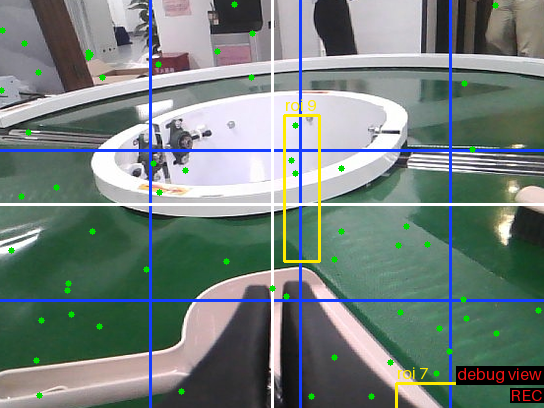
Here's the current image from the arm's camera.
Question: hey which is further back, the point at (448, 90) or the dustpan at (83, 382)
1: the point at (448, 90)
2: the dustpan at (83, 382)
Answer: 1

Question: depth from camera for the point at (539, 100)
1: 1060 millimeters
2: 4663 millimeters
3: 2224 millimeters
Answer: 1

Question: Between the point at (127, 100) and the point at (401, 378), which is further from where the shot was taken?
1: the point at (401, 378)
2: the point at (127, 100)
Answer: 2

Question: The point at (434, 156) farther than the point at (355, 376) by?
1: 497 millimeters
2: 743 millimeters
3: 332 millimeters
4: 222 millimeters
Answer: 2

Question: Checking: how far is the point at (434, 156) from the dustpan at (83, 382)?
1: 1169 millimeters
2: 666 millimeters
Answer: 2

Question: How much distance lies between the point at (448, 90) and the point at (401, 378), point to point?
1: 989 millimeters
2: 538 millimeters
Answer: 1

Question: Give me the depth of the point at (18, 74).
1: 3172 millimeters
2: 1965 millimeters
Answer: 2

